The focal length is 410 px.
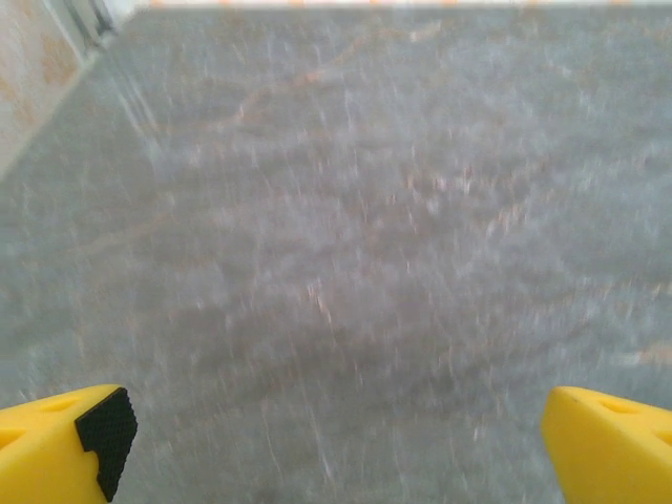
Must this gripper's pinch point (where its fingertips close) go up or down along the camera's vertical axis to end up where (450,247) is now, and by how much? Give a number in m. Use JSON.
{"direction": "up", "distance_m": 0.038}

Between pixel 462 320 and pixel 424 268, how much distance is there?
0.106 feet

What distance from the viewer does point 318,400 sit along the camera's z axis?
17.5cm

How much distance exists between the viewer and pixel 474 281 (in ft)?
0.662

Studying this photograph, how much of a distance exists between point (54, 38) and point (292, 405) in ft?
1.393

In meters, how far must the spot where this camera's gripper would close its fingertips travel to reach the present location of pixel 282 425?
0.087

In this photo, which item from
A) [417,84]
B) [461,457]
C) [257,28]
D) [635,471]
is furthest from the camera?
[257,28]

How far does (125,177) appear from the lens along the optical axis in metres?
0.262

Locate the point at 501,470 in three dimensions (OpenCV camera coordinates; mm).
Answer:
(65, 83, 155)

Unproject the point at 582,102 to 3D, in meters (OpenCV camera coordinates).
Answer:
(0.167, -0.100, 0.272)

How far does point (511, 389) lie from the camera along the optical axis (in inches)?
6.76

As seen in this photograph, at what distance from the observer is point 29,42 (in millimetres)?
366

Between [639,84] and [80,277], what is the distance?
373 millimetres

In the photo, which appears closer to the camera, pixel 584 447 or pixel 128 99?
pixel 584 447

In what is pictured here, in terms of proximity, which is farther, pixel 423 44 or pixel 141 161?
pixel 423 44

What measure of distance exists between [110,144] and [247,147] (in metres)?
0.098

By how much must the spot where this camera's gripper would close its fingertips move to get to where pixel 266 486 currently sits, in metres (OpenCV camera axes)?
(-0.026, 0.055, 0.064)

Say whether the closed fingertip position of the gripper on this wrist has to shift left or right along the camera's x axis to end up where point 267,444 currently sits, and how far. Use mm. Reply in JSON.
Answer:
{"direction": "left", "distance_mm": 27}

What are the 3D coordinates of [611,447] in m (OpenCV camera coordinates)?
(0.050, 0.035, 0.073)

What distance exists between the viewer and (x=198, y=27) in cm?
36.7

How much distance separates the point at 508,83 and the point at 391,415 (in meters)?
0.244

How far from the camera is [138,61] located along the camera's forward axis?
1.123 feet

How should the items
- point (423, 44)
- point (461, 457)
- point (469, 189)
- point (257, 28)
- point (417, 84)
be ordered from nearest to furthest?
point (461, 457) < point (469, 189) < point (417, 84) < point (423, 44) < point (257, 28)

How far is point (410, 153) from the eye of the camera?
25.5 centimetres

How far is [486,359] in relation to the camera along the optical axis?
0.589 ft

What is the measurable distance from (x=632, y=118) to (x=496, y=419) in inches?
8.63

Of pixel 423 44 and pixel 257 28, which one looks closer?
pixel 423 44
